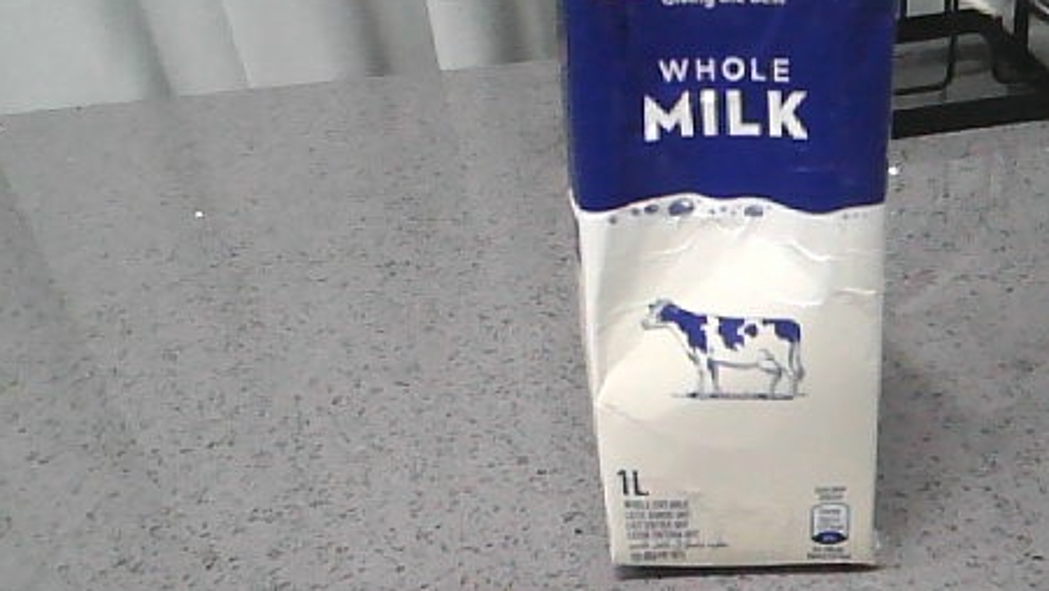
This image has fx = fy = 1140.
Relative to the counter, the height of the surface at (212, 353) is 0.0 centimeters.
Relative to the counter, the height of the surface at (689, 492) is 3.4 centimeters.
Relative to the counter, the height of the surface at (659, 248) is 10.4 centimeters.
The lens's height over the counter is 22.8 centimeters.
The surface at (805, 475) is 3.8 centimeters above the counter.
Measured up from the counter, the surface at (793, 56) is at 14.7 centimeters.
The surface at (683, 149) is 12.8 centimeters above the counter.
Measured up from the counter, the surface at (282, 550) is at 0.0 centimeters.
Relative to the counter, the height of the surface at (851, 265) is 9.8 centimeters.
